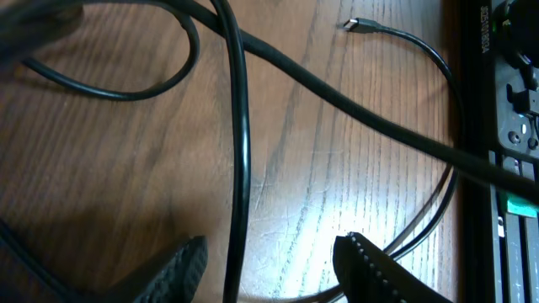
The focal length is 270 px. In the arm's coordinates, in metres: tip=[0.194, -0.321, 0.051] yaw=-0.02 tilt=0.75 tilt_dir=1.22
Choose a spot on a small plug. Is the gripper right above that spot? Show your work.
Small plug: at (360, 25)
Where the gripper would land: (238, 238)
Offset right in the image ≈ 0.086 m
Offset up in the image ≈ 0.153 m
Image right, in the arm's axes = (cos(yaw), sin(yaw)) = (cos(-0.02), sin(-0.02)) = (1.000, -0.020)
Image up, in the arm's axes = (-sin(yaw), cos(yaw)) = (0.020, 1.000)
Move = offset right × image right + offset up × image up = 0.086 × (1.000, -0.020) + 0.153 × (0.020, 1.000) = (0.089, 0.151) m
Goal = tip + move = (0.194, -0.321) + (0.089, 0.151) = (0.283, -0.170) m
Length of the move = √(0.089² + 0.151²) = 0.175 m
Lined up (within 0.02 m)? 0.175 ≥ 0.02, so no
